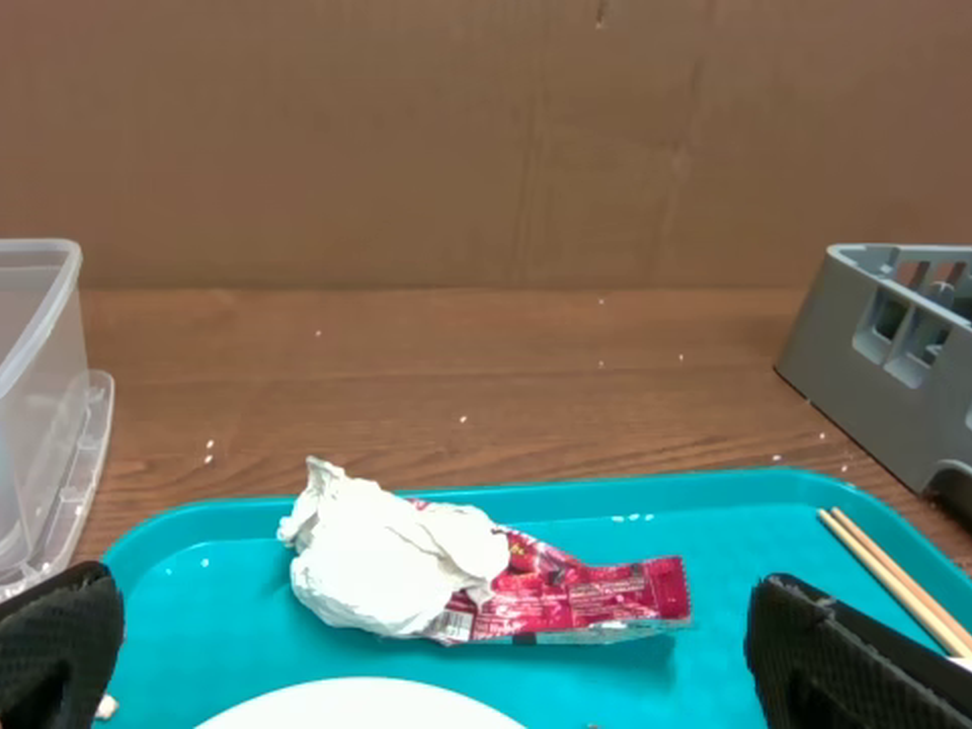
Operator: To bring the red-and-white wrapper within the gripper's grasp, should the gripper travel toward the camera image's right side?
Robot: yes
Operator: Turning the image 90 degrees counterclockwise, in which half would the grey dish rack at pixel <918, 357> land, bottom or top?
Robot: top
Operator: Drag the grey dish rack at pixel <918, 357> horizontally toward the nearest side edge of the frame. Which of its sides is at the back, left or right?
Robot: left
